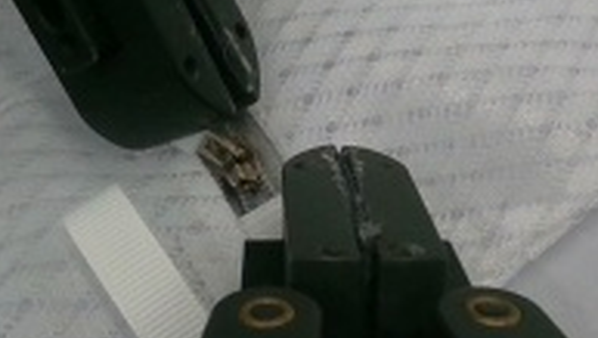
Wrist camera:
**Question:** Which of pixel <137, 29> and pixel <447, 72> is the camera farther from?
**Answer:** Pixel <447, 72>.

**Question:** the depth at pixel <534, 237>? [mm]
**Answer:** 110 mm.

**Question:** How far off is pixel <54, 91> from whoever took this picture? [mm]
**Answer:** 128 mm.

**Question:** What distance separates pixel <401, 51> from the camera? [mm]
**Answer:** 128 mm.

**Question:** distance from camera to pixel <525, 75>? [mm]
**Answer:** 124 mm.

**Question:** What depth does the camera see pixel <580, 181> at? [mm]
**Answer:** 114 mm.

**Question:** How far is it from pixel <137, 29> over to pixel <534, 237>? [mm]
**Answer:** 70 mm.

